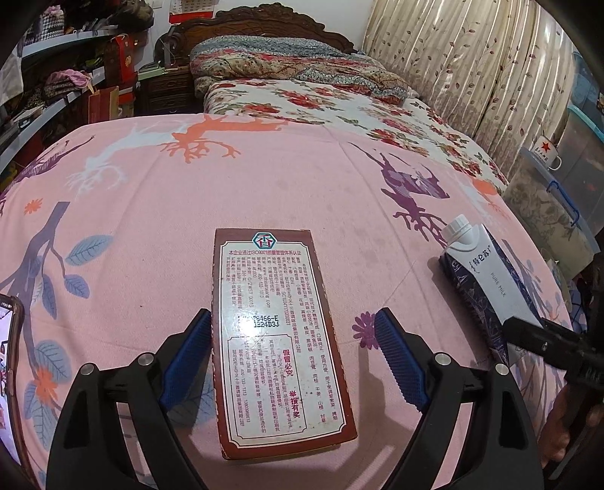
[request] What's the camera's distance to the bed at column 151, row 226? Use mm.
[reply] 152 millimeters
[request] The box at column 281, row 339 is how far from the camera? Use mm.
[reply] 100 millimeters
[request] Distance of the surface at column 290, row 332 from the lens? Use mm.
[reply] 103 millimeters
